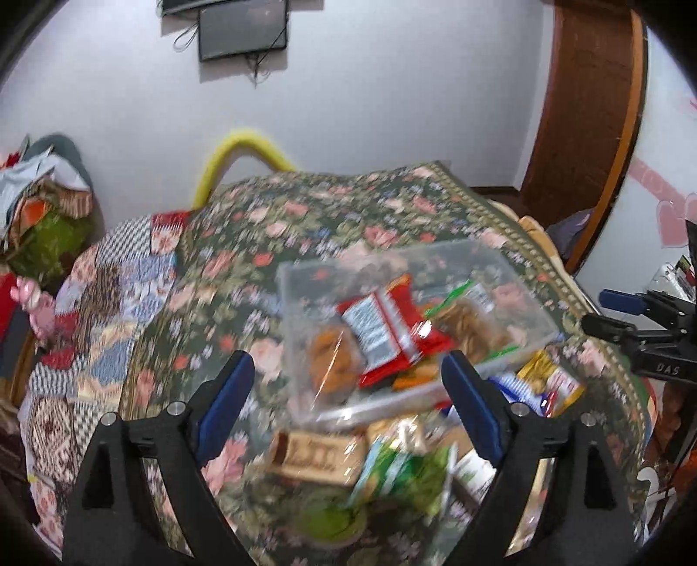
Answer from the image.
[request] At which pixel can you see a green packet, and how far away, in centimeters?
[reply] (405, 475), 14.2 cm
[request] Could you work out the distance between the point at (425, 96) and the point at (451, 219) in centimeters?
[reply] That's roughly 123.7 cm.
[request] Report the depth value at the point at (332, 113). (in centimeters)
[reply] I'd say 117.4 cm.
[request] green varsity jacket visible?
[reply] No.
